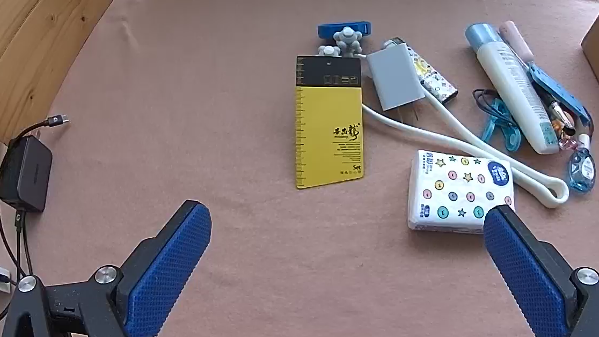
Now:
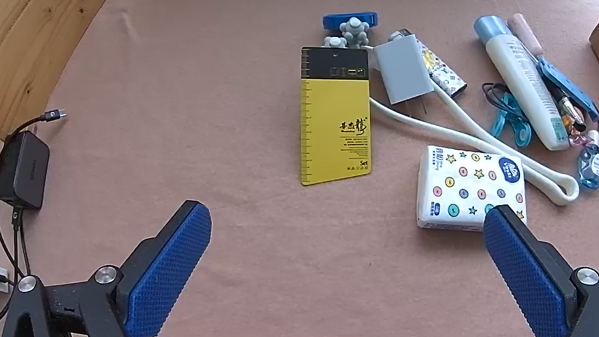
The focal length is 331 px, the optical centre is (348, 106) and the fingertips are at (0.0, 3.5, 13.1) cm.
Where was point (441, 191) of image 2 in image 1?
[431, 194]
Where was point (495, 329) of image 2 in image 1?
[485, 328]
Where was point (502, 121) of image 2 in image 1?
[492, 126]
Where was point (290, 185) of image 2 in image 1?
[285, 189]
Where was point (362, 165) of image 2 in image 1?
[355, 169]
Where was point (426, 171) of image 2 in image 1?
[416, 175]
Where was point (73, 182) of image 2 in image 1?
[74, 186]
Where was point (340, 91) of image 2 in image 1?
[333, 98]
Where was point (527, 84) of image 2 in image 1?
[517, 90]
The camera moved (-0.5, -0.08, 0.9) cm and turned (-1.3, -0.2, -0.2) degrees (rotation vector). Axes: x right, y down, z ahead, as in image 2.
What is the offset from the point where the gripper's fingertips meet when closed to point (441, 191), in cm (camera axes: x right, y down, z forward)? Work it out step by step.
In image 1: (431, 194)
Lens distortion: too large to triangulate
Depth ≈ 20.1 cm
Right of the camera ≈ 6.0 cm
Down from the camera ≈ 5.4 cm
From the fingertips = (right, down, depth) - fingertips = (6.0, 5.4, 20.1) - (0.0, 3.5, 13.1) = (6.0, 1.9, 7.0) cm
Between the fingers? no
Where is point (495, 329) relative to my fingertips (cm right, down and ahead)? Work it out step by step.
In image 1: (485, 328)
Lens distortion: too large to triangulate
Depth ≈ 17.2 cm
Right of the camera ≈ 10.1 cm
Down from the camera ≈ 15.3 cm
From the fingertips = (right, down, depth) - fingertips = (10.1, 15.3, 17.2) - (0.0, 3.5, 13.1) = (10.1, 11.8, 4.1) cm
Between the fingers? no
